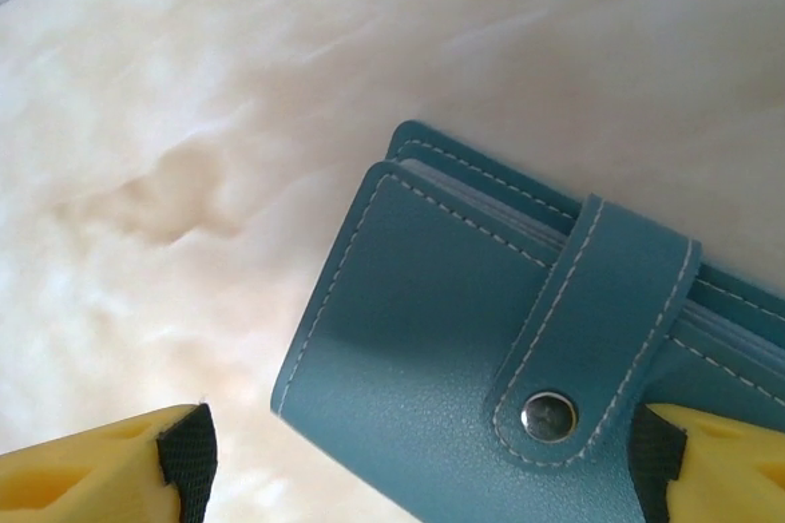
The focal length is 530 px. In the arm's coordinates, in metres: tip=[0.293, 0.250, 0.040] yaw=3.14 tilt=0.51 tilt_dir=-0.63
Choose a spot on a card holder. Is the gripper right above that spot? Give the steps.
Card holder: pixel (433, 373)
Going straight down, the gripper lands at: (436, 416)
Offset right in the picture ≈ -0.001 m
Offset up in the picture ≈ 0.008 m
Picture right, in the arm's axes = (cos(yaw), sin(yaw)) = (cos(3.14), sin(3.14)) = (-1.000, 0.002)
Picture up, in the arm's axes = (-sin(yaw), cos(yaw)) = (-0.002, -1.000)
Move = offset right × picture right + offset up × picture up = -0.001 × (-1.000, 0.002) + 0.008 × (-0.002, -1.000) = (0.001, -0.008) m
Target = tip + move = (0.293, 0.250) + (0.001, -0.008) = (0.294, 0.242) m
Length of the move = √(0.001² + (-0.008)²) = 0.008 m
Lined up (within 0.02 m)? 0.008 < 0.02, so yes
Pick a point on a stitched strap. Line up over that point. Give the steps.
Stitched strap: pixel (594, 320)
Going straight down, the gripper lands at: (436, 416)
Offset right in the picture ≈ 0.027 m
Offset up in the picture ≈ 0.021 m
Picture right, in the arm's axes = (cos(yaw), sin(yaw)) = (cos(3.14), sin(3.14)) = (-1.000, 0.002)
Picture up, in the arm's axes = (-sin(yaw), cos(yaw)) = (-0.002, -1.000)
Move = offset right × picture right + offset up × picture up = 0.027 × (-1.000, 0.002) + 0.021 × (-0.002, -1.000) = (-0.027, -0.021) m
Target = tip + move = (0.293, 0.250) + (-0.027, -0.021) = (0.266, 0.229) m
Length of the move = √((-0.027)² + (-0.021)²) = 0.034 m
Lined up already (within 0.02 m)? 0.034 ≥ 0.02, so no
